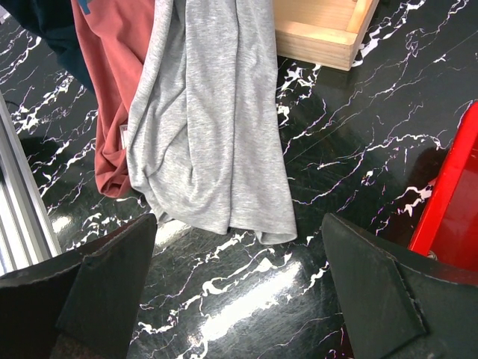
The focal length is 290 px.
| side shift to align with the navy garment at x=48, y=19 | 246 mm left. |
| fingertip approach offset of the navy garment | 321 mm. |
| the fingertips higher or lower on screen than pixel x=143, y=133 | Lower. |
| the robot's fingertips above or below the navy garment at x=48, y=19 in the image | Below. |
